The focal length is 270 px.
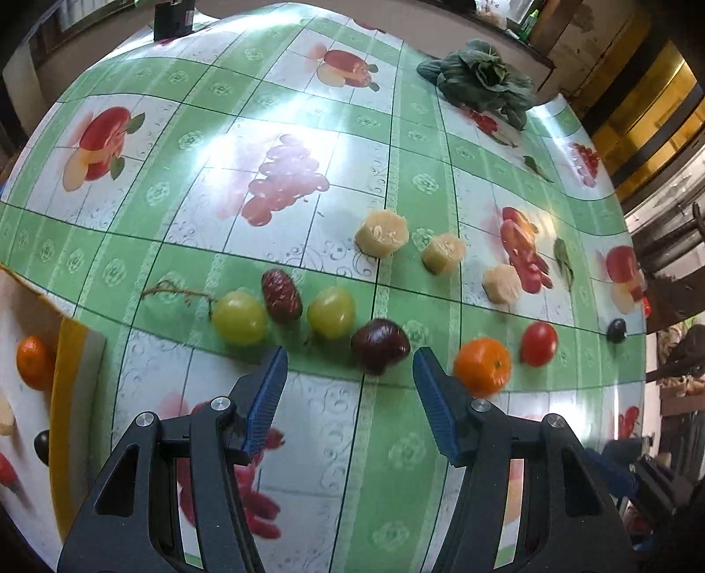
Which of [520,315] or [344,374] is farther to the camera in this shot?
[520,315]

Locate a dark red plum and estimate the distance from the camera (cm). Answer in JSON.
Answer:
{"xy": [380, 346], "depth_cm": 12.9}

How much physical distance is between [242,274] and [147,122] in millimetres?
184

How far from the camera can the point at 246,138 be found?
0.620 feet

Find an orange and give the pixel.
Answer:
[31, 362]

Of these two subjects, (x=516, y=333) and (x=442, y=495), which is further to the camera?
(x=516, y=333)

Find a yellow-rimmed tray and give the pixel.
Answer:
(73, 396)

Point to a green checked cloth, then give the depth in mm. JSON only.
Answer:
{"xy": [396, 462], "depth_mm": 129}

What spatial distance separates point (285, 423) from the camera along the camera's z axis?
0.127 m

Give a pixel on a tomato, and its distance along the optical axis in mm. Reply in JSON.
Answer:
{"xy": [538, 344], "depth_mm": 151}

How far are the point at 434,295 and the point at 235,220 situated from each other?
13.8 cm

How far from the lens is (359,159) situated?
7.95 inches

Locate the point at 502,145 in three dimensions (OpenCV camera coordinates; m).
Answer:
(0.199, -0.184, 0.275)

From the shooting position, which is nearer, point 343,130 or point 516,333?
point 516,333

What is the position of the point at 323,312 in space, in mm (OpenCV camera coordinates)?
(-13, 12, 133)

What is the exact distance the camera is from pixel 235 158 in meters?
0.180

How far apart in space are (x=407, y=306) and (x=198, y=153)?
0.198m

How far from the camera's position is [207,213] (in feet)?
0.523

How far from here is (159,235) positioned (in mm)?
147

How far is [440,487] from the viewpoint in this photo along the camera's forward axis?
126mm

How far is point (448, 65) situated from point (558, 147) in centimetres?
22.7

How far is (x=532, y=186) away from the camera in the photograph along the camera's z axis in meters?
0.256

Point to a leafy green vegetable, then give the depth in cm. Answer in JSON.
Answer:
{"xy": [482, 83], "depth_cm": 24.5}
